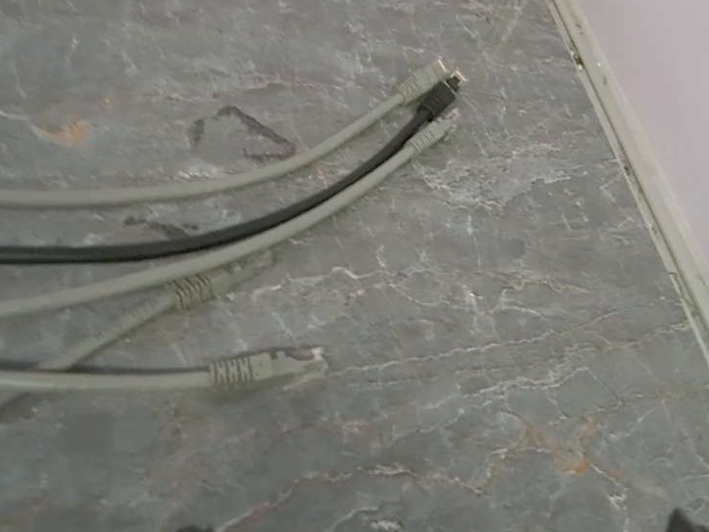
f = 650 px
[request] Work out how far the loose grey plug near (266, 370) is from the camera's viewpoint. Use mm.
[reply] That's 250 millimetres.
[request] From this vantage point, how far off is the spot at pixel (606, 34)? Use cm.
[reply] Estimated at 48.8 centimetres.
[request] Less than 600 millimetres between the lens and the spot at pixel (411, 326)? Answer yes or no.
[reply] Yes.
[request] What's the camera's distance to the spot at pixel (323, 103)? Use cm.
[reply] Depth: 35.0 centimetres.
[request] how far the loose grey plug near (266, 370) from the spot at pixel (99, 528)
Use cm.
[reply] 6.7 centimetres or so.
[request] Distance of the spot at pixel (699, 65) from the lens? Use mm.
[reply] 406 millimetres.
